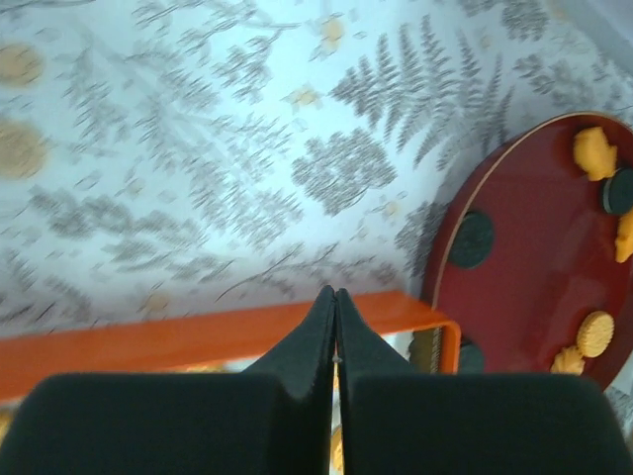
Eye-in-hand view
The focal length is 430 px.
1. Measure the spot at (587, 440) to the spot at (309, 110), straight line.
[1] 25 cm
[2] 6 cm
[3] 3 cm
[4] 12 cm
1
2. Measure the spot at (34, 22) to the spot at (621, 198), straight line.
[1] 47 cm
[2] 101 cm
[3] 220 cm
1
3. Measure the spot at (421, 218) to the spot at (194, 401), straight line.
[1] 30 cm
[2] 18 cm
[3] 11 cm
1
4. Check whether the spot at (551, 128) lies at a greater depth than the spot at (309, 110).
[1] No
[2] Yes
2
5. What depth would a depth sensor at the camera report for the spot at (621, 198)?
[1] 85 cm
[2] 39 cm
2
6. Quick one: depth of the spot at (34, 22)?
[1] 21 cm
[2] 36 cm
1
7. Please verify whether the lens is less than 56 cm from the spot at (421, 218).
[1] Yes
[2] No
1
